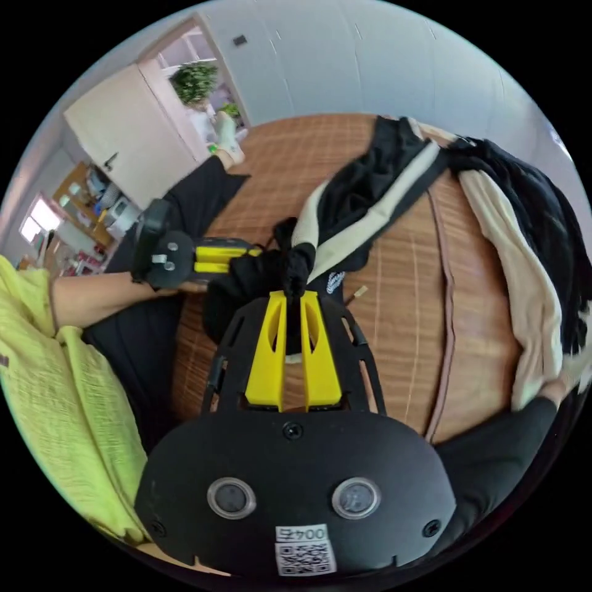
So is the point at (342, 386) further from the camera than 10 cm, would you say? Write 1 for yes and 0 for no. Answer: 0
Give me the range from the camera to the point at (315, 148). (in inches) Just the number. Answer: 16.3
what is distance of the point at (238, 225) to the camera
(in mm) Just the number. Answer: 346
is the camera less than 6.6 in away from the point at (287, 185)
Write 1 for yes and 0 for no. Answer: 0
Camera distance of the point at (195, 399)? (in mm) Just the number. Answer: 258
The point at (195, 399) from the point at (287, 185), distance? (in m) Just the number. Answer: 0.494
